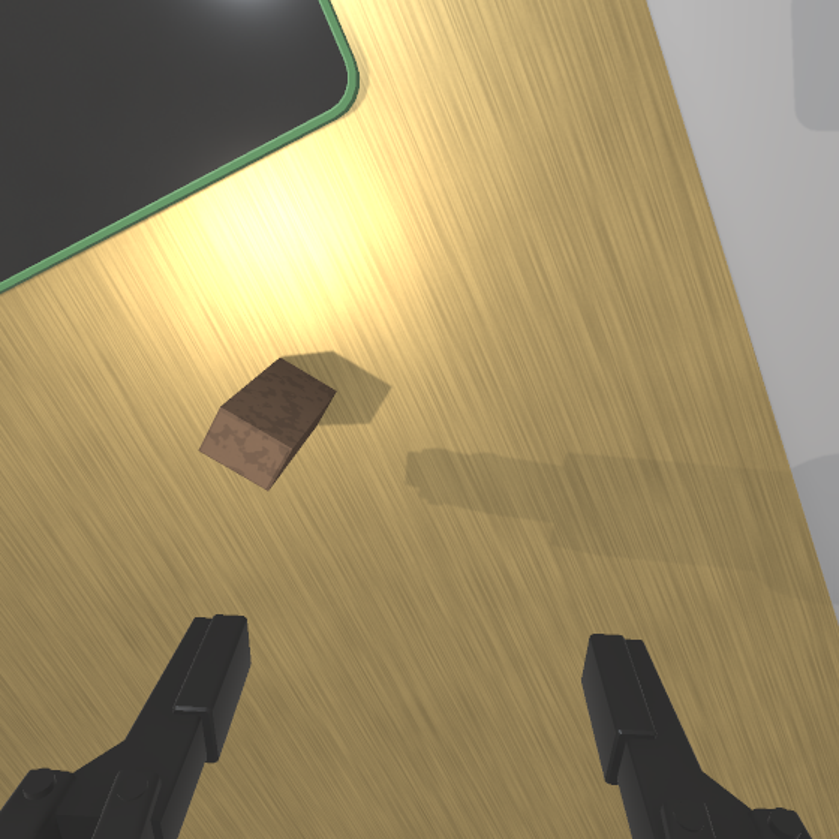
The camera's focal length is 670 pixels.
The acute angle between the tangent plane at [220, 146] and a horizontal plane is 0°.
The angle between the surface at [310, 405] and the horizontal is 90°.
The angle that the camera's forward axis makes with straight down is 22°.
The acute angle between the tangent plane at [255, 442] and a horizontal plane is 1°.
